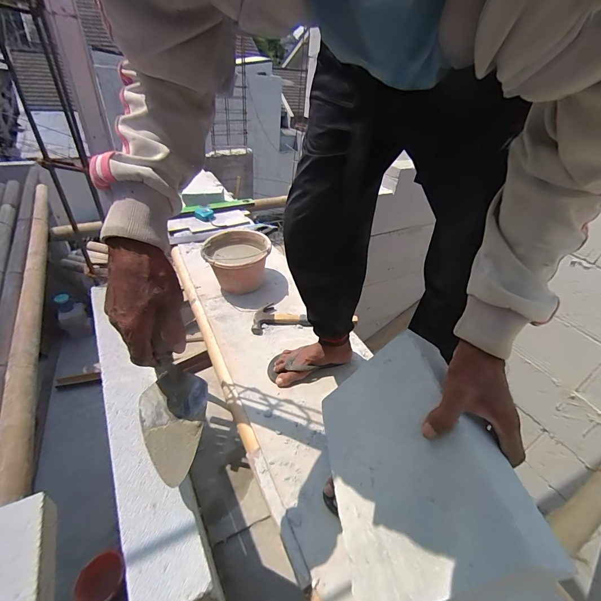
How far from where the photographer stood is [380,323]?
136.1 cm

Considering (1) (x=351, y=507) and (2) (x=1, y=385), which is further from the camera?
(2) (x=1, y=385)

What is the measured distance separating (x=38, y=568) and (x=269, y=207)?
6.364 ft

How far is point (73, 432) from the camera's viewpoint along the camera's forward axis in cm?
211.6

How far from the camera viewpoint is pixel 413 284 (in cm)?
124.6

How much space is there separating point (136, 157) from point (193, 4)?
138mm

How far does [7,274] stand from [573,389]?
2.084 meters

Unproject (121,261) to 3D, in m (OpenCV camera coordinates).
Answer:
(-0.177, -0.038, 0.316)

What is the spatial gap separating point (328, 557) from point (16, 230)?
183.3 cm

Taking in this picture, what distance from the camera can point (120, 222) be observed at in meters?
0.311

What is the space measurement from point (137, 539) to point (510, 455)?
1.359 ft

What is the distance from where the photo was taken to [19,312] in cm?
102.3

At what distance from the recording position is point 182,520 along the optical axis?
0.367 metres

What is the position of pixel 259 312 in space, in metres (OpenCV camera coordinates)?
(-0.139, 0.039, 1.076)

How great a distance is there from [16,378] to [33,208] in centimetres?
129.5

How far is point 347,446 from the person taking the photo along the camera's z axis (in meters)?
0.452

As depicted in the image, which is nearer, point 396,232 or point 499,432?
point 499,432

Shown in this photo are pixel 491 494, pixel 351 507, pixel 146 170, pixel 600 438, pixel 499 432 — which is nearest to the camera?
pixel 491 494

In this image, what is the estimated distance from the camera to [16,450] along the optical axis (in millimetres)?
671

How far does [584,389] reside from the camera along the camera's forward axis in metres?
1.068

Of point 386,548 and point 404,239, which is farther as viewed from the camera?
point 404,239

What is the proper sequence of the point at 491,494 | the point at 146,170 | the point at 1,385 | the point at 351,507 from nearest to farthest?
the point at 491,494 → the point at 146,170 → the point at 351,507 → the point at 1,385

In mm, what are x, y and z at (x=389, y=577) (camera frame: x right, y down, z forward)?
(90, 280, 324)
